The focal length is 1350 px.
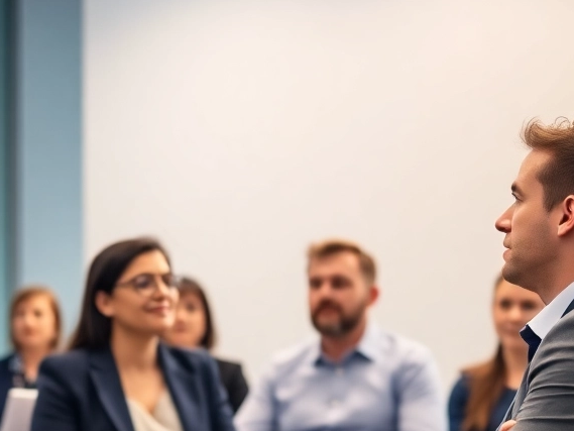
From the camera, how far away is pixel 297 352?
16.8 feet

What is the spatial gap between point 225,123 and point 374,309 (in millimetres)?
1282

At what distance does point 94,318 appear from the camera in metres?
4.12

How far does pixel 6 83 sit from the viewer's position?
8817mm

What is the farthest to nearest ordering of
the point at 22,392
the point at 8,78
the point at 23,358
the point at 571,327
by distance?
the point at 8,78 → the point at 23,358 → the point at 22,392 → the point at 571,327

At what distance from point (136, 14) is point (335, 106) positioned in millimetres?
1254

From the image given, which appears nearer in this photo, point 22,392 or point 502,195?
point 22,392

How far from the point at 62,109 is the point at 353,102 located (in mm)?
2586

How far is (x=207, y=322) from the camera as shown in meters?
6.10

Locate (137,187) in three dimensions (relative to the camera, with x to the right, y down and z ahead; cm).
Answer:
(-81, -15, 730)

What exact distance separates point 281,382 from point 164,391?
41.7 inches

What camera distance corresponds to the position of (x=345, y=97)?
6.91 m

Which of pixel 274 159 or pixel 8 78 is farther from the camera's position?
pixel 8 78

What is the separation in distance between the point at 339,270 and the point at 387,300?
1.73 metres

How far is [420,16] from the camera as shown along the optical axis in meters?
6.77

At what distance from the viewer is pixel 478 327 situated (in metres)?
6.59

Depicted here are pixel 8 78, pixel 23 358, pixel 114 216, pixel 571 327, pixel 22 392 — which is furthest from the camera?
pixel 8 78

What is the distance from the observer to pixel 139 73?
7.31m

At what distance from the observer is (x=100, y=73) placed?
292 inches

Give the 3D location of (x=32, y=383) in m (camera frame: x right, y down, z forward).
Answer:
(-1.15, 0.76, 6.06)

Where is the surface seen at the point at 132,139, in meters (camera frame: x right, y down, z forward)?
(-0.84, -0.41, 7.33)

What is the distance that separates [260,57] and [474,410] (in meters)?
2.98
